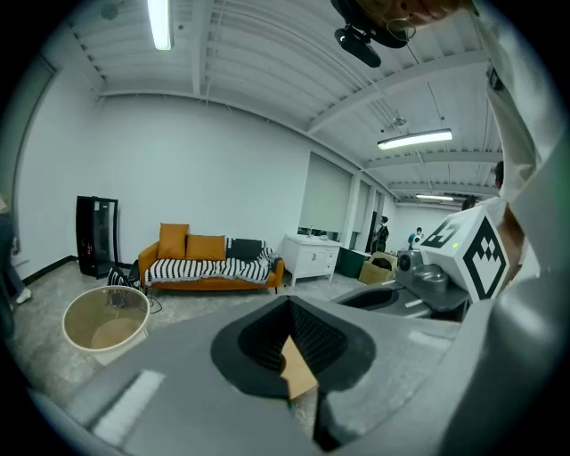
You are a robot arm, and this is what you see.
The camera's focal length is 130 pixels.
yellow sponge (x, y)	yellow sponge not found
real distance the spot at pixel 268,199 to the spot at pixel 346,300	7.2 ft
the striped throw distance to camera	4.8 ft
